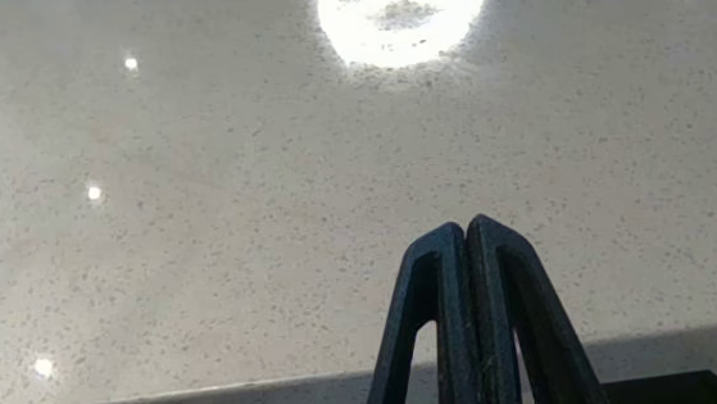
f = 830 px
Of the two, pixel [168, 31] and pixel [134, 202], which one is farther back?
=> Farther: pixel [168, 31]
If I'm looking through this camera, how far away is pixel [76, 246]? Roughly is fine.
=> About 502 millimeters from the camera.
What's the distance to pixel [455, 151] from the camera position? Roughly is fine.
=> Close to 510 millimeters.
